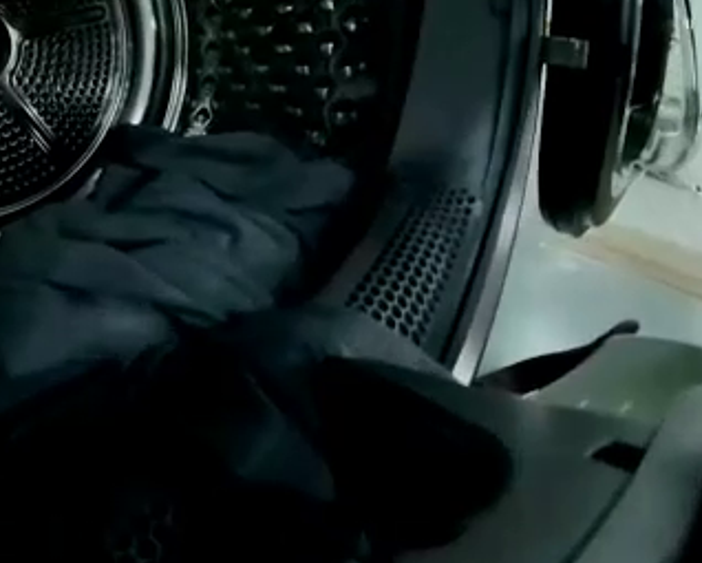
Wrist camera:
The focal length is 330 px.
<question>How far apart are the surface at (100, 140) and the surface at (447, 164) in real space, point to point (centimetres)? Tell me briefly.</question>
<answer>It's about 42.8 centimeters.</answer>
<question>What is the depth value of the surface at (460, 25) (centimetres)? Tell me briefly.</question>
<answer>About 18.3 centimeters from the camera.</answer>
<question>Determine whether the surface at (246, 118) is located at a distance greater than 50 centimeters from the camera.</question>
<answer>no</answer>
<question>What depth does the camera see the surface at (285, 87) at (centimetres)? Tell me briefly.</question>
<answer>Looks like 34.4 centimeters.</answer>
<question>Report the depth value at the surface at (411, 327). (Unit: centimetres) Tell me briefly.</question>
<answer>Close to 17.0 centimeters.</answer>
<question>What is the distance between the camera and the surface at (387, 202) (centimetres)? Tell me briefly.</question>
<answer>Around 20.2 centimeters.</answer>
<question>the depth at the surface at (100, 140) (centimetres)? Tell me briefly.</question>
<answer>I'd say 33.3 centimeters.</answer>
